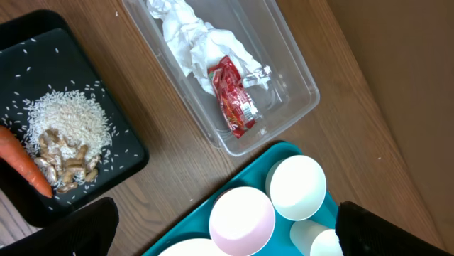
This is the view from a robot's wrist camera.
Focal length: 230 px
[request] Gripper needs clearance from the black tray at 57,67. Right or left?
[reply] right
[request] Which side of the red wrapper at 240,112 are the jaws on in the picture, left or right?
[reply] left
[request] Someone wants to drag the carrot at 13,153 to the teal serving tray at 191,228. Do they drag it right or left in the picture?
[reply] right
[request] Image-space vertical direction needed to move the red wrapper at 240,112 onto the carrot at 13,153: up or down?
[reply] down
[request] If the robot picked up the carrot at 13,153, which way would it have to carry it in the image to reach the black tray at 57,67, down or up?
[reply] up
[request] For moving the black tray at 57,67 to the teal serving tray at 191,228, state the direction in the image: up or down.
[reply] down
